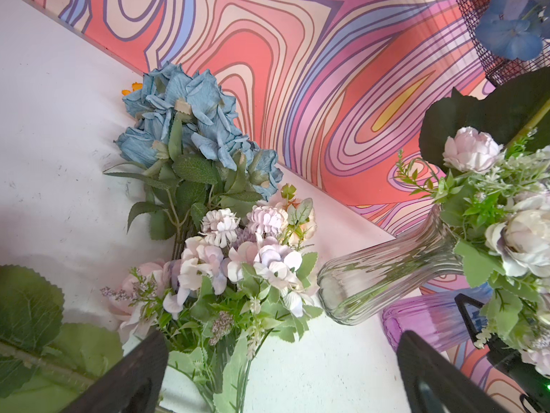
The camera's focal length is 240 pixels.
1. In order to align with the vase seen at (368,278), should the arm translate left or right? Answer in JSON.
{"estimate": "right"}
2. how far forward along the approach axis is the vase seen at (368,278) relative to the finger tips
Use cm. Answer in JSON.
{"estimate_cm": 21.6}
